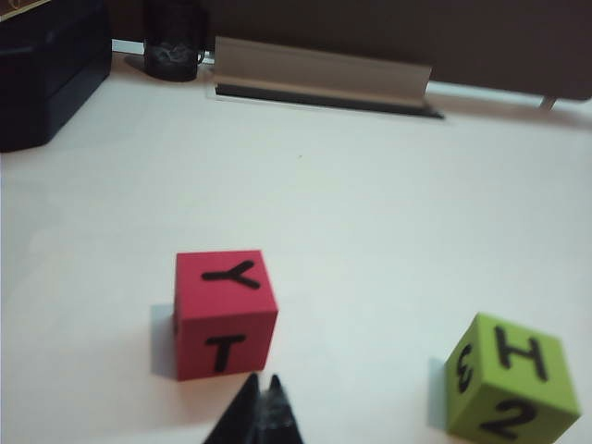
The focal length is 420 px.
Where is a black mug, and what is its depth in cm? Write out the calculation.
Pixel: (174, 41)
Endpoints: (145, 41), (203, 41)
Size in the image = 203 - 145 = 58 px
Real size: about 7.9 cm
Depth = focal length * real size / size in the image = 420 * 7.9 / 58 = 57.2 cm
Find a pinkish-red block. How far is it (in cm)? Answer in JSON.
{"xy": [224, 313], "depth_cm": 21.3}
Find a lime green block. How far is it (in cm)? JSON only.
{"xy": [511, 376], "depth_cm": 22.0}
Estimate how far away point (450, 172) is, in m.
0.532
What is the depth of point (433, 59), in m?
0.752
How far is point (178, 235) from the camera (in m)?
0.334
